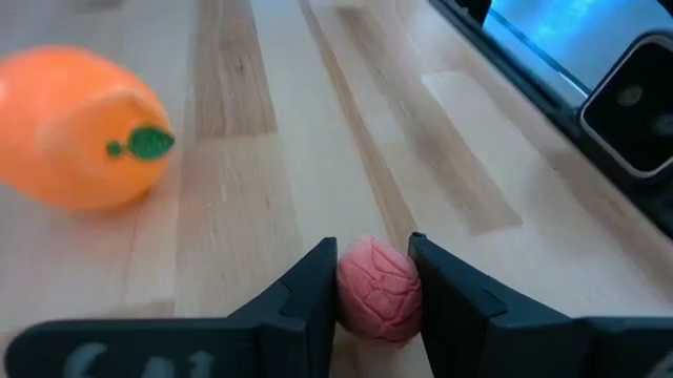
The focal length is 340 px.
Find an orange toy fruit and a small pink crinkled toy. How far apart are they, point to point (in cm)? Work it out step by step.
Orange toy fruit: pixel (87, 140), depth: about 10.5 cm
Small pink crinkled toy: pixel (376, 273), depth: about 8.8 cm
Offset in the image plane: about 9.5 cm
Depth offset = 10.5 - 8.8 = 1.7 cm
Distance = sqrt(offset in the image plane^2 + depth offset^2) = sqrt(9.5^2 + 1.7^2) = 9.7 cm
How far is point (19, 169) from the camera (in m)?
0.10
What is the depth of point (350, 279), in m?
0.09
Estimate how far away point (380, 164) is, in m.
0.16
